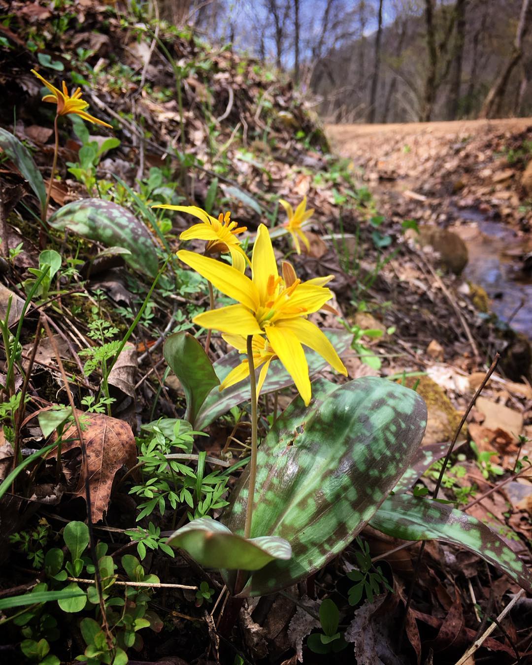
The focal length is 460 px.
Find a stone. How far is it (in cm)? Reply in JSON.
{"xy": [446, 247], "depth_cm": 94.8}
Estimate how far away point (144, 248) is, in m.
0.293
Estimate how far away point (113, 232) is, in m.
0.286
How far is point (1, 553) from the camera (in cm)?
15.5
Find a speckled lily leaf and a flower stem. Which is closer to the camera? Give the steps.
Speckled lily leaf: pixel (326, 473), depth ≈ 17.6 cm
Flower stem: pixel (254, 439), depth ≈ 15.2 cm
Compare the depths: 15.2 < 17.6
Answer: flower stem
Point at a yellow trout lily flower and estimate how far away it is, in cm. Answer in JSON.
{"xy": [268, 309], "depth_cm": 16.0}
